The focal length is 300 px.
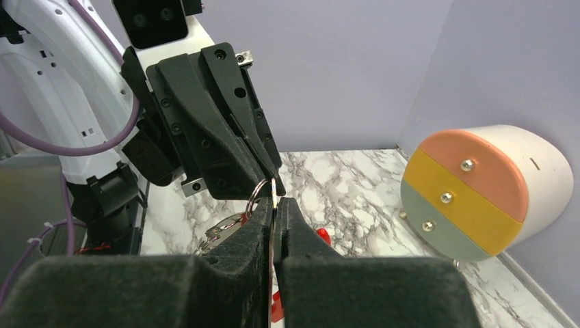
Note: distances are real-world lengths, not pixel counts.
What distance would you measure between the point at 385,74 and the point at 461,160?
39.3 cm

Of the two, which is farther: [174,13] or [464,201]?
[464,201]

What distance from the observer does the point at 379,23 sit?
72.9 cm

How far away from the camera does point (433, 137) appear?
561 mm

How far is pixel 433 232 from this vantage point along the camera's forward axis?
0.58 m

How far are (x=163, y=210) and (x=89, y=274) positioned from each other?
2.012 feet

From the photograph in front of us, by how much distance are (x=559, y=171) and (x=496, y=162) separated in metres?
0.14

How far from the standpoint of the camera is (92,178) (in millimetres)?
420

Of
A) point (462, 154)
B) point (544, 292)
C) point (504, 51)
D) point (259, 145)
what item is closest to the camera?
point (259, 145)

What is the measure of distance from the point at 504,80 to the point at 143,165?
71.6 centimetres

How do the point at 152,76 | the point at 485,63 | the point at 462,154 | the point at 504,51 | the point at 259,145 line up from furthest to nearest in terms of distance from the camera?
the point at 485,63, the point at 504,51, the point at 462,154, the point at 152,76, the point at 259,145

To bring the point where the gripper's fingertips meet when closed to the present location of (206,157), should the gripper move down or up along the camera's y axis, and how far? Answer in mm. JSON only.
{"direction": "up", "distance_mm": 24}

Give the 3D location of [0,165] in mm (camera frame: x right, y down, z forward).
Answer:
(-615, -2, 618)

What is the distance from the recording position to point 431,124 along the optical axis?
0.84 m

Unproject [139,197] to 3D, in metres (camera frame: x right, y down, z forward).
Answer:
(-0.305, 0.062, 0.588)

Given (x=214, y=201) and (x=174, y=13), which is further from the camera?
(x=214, y=201)

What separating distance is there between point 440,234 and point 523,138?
0.23 metres

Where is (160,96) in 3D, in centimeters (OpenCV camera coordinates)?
(-9.0, -4.8, 20.0)

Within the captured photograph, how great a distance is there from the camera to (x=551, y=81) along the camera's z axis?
0.55 m

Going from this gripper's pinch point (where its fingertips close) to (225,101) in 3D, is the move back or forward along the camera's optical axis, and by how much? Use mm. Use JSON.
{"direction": "forward", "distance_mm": 43}

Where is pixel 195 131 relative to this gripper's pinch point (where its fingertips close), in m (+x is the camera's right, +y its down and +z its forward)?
(-0.060, -0.042, 0.056)

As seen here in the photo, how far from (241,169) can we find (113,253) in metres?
0.44

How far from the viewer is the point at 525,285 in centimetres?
57.9

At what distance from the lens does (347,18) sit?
2.302 feet

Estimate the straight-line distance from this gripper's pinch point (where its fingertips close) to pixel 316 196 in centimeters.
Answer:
55.3

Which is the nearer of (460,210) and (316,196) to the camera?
(460,210)

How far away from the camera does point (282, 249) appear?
8.6cm
